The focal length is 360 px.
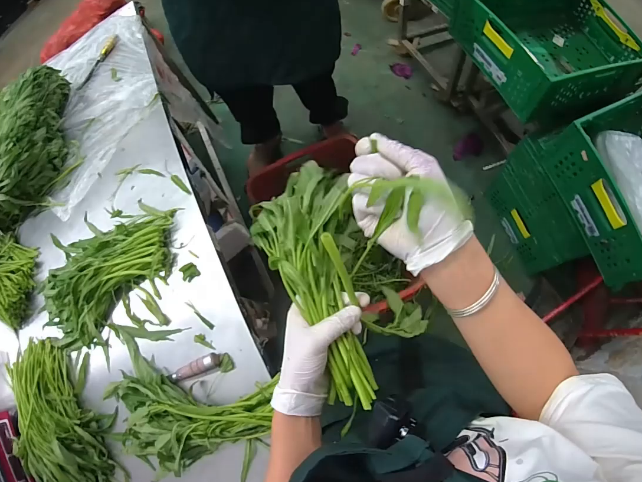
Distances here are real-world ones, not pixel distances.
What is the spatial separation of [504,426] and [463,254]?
170mm

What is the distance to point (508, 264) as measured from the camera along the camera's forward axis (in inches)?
49.66

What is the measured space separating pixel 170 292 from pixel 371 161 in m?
0.48

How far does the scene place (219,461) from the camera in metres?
0.53

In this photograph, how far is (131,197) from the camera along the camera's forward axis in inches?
26.62

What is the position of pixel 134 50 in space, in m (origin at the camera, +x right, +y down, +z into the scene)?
(-0.498, -0.540, 0.799)

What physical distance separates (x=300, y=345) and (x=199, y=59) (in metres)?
0.75

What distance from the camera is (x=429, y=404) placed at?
1.097ft

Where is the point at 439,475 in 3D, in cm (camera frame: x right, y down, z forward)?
(8.8, 16.7, 21.3)

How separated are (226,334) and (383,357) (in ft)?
0.88

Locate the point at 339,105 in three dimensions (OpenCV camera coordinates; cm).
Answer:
(7.2, -52.7, 134.3)

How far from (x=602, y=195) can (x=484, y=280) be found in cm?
65.8

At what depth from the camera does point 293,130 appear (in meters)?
1.56

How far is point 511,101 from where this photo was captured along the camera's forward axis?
86.7cm

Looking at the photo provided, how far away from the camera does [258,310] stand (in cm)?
71.5

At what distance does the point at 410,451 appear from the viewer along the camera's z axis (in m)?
0.22

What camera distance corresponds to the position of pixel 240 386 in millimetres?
570
